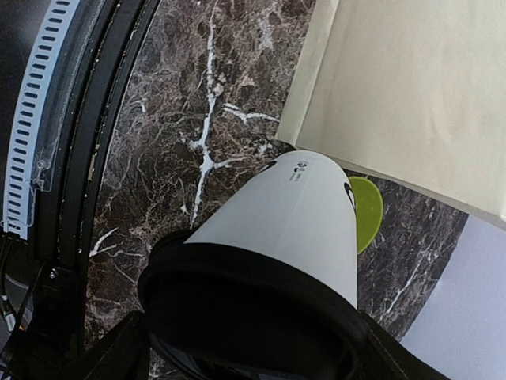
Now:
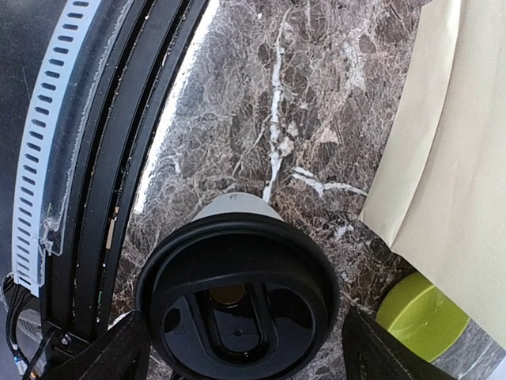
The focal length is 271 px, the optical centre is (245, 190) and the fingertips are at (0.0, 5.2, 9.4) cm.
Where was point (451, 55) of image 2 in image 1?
[332, 19]
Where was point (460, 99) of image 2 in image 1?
[335, 48]
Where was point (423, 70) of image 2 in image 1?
[314, 32]
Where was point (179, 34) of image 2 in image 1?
[142, 17]
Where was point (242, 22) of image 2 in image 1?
[186, 8]
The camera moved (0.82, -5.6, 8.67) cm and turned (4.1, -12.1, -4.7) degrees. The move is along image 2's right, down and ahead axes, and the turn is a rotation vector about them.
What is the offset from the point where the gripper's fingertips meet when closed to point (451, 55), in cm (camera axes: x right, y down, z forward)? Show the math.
Match in image 1: (332, 19)
Lens distortion: too large to triangulate
Estimated depth ≈ 13.0 cm
Right of the camera ≈ 13.9 cm
Down from the camera ≈ -9.1 cm
From the fingertips = (right, down, depth) - fingertips = (13.9, -9.1, 13.0) - (0.0, 5.2, 9.4) = (13.9, -14.3, 3.6) cm
If I closed now, would that point be between the fingertips? no
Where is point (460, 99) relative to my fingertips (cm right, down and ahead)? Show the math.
Match in image 1: (335, 48)
Lens distortion: too large to triangulate
Estimated depth ≈ 11.9 cm
Right of the camera ≈ 12.7 cm
Down from the camera ≈ -5.4 cm
From the fingertips = (right, down, depth) - fingertips = (12.7, -5.4, 11.9) - (0.0, 5.2, 9.4) = (12.7, -10.6, 2.5) cm
If I closed now, would that point be between the fingertips? no
